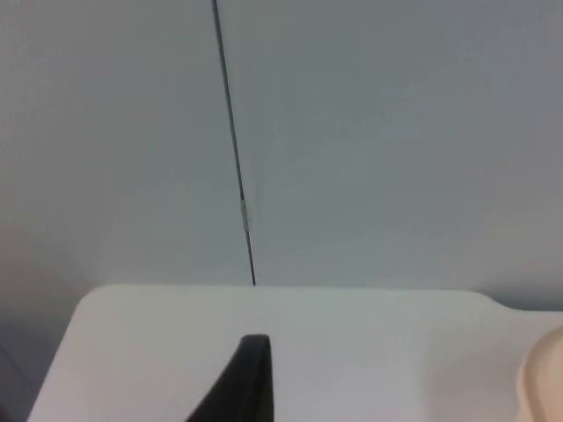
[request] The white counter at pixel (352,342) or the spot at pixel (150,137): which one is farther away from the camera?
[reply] white counter at pixel (352,342)
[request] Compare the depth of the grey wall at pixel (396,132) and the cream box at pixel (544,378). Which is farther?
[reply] grey wall
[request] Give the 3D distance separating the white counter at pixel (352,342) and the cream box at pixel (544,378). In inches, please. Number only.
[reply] 9.1
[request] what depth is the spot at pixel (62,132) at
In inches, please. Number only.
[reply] 20.6
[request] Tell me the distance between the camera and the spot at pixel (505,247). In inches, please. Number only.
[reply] 23.6
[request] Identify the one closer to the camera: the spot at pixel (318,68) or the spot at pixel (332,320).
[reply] spot at pixel (318,68)
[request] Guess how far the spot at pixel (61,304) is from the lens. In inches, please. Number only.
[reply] 28.6
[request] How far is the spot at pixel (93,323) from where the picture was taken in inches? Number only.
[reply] 25.4
